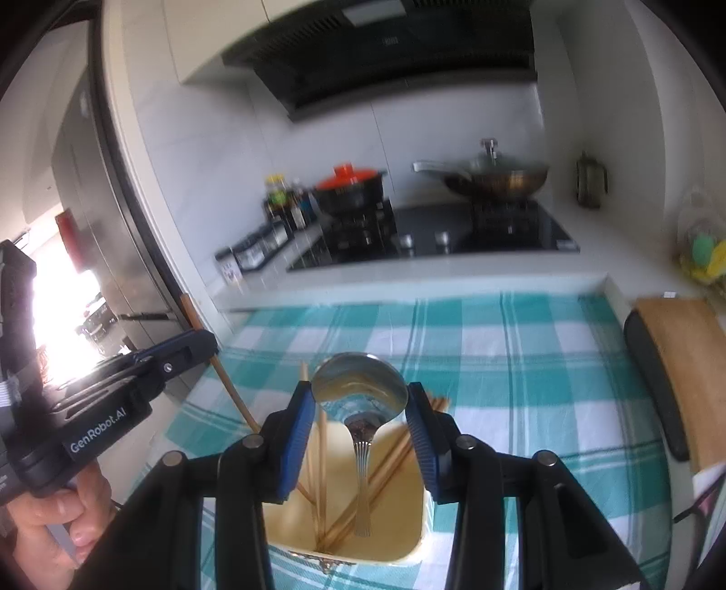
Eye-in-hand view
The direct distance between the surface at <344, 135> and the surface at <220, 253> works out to 62.2cm.
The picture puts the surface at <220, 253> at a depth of 74.3cm.
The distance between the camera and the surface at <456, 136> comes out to 78.2cm.
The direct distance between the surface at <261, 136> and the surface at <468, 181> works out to 88.2cm.
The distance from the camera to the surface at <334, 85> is 68.5cm.
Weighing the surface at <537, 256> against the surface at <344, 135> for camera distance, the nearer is the surface at <537, 256>.
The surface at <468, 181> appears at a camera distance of 54.5cm.
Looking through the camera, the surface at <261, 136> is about 94.1cm away.
